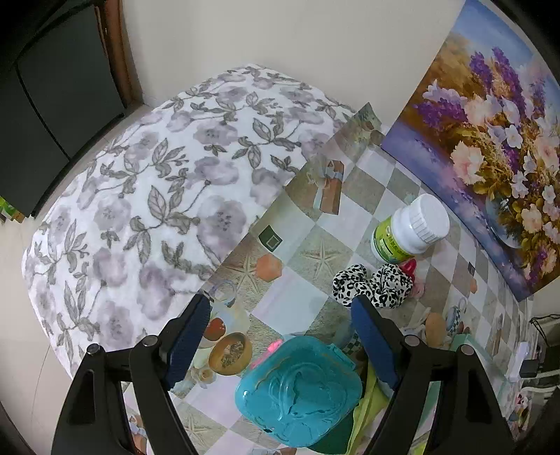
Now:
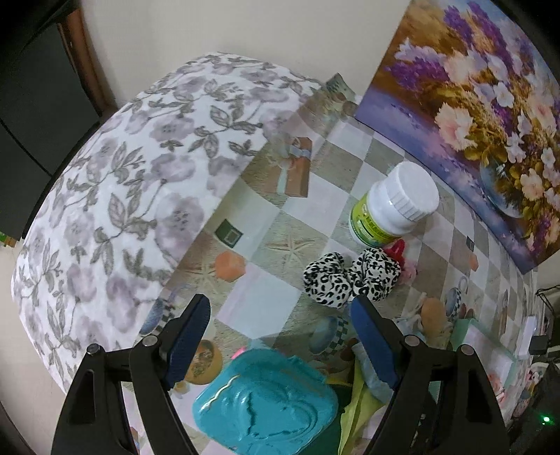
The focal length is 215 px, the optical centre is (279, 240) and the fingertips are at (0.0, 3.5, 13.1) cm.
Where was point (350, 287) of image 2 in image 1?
[372, 294]
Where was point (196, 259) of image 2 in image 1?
[240, 258]
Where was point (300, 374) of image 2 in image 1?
[337, 359]
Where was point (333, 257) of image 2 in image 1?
[359, 267]
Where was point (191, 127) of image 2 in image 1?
[234, 136]
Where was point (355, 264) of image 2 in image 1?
[375, 276]
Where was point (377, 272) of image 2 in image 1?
[393, 284]
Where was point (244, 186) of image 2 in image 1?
[286, 198]
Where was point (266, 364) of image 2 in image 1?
[311, 348]
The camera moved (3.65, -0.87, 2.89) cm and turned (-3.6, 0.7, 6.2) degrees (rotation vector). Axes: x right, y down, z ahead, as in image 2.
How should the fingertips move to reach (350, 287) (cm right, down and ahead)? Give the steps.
Same point in image 1: (372, 294)
Lens distortion: too large to triangulate
Depth by eye ≈ 17.9 cm
Right of the camera ≈ 6.3 cm
Down from the camera ≈ 4.1 cm
Offset = (right, down, depth) − fingertips = (6.3, 4.1, 17.9) − (0.0, 3.5, 13.1) = (6.3, 0.6, 4.8) cm
If I closed now, would that point be between the fingertips? no
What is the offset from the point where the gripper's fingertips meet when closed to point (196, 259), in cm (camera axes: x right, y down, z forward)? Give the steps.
Same point in image 1: (240, 258)
Lens distortion: too large to triangulate
Depth by eye ≈ 19.3 cm
Right of the camera ≈ -7.8 cm
Down from the camera ≈ 1.8 cm
Offset = (right, down, depth) − fingertips = (-7.8, 1.8, 19.3) − (0.0, 3.5, 13.1) = (-7.8, -1.7, 6.2) cm
If I closed now, would that point be between the fingertips? no
